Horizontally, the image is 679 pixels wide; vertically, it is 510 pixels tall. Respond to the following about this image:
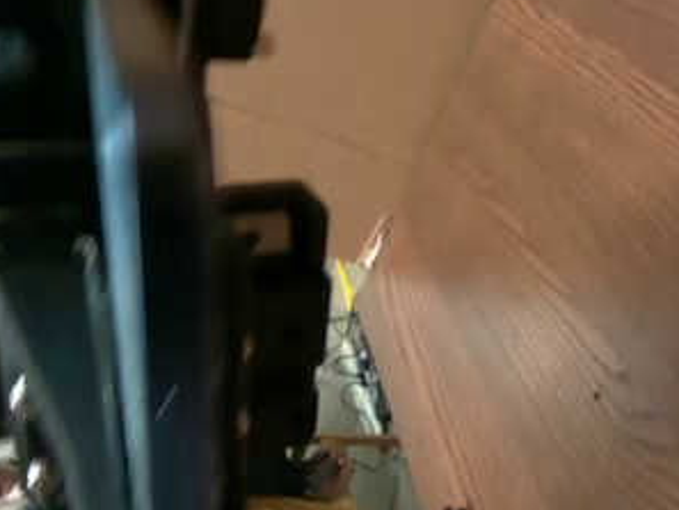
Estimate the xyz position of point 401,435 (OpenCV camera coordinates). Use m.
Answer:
(0.064, 0.186, 0.754)

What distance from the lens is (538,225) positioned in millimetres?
621

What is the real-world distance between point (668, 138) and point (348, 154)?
0.442 metres

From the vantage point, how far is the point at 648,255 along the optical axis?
0.494m

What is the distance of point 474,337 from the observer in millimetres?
669

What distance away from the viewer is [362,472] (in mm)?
2390

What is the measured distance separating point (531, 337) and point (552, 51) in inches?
10.45

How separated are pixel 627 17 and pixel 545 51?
0.111m

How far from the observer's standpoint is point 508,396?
0.597 meters

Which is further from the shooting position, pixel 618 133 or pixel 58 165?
pixel 618 133

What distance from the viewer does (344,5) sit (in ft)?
2.636

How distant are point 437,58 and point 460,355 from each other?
0.351 m

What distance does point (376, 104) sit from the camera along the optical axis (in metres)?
0.863

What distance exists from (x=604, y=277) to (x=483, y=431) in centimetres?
17.5

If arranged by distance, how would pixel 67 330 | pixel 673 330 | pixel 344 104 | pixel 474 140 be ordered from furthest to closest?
pixel 344 104, pixel 474 140, pixel 673 330, pixel 67 330

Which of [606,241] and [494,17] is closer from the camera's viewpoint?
[606,241]

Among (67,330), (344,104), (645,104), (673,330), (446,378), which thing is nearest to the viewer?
(67,330)

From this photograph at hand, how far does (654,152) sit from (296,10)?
434 millimetres

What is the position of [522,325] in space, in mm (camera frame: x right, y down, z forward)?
(151, 58, 605)

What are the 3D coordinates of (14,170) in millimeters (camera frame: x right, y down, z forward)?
(-63, -16, 146)

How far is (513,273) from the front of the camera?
640mm

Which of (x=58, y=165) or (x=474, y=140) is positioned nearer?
(x=58, y=165)

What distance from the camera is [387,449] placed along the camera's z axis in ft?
7.958
